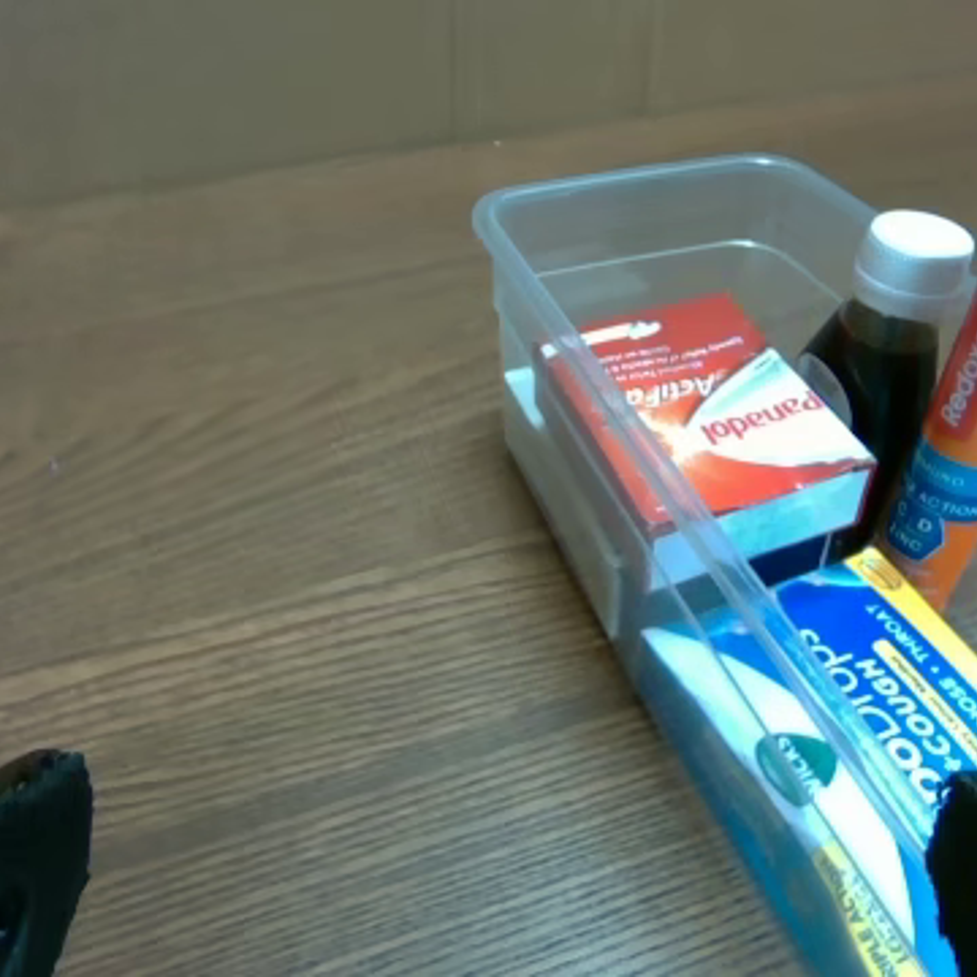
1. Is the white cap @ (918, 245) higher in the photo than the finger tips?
Yes.
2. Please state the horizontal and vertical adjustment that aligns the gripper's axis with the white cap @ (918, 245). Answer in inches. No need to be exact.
5 inches right, 1 inch up.
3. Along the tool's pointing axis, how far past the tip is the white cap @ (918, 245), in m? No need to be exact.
0.18 meters.
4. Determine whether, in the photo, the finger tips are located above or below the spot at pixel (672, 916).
In the photo, the finger tips are above the spot at pixel (672, 916).
